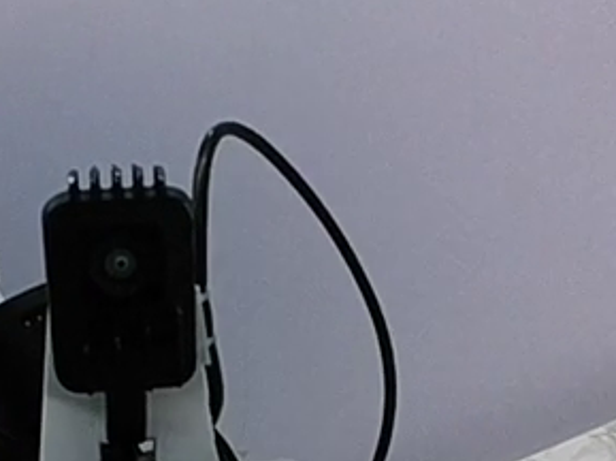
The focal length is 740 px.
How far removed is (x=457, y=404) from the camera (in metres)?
0.771

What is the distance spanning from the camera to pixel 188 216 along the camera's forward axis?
17.2cm

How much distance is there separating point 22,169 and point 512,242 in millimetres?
507

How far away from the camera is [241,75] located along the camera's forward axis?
2.321ft

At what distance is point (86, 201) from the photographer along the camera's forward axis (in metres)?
0.164

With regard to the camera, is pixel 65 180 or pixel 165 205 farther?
pixel 65 180

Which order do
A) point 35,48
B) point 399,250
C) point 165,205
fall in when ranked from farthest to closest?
1. point 399,250
2. point 35,48
3. point 165,205

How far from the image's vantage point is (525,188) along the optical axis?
763mm

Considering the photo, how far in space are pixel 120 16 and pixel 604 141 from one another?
524 millimetres

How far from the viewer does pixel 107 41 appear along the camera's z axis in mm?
684

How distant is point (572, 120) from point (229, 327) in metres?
0.429

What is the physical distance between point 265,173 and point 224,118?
0.067 m

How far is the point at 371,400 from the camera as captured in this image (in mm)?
756

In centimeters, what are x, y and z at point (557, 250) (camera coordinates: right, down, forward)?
(27.2, 1.6, 77.5)

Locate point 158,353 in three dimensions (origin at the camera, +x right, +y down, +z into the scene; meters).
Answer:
(-0.036, 0.030, 0.174)

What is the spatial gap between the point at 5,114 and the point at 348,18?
35.1cm

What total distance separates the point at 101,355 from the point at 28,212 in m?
0.562

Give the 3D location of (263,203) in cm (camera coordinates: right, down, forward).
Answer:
(-4.4, -2.6, 72.2)

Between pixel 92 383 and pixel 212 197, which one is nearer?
pixel 92 383

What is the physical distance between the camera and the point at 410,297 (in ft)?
2.471

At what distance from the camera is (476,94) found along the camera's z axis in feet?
2.447

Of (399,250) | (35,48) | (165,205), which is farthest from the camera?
(399,250)
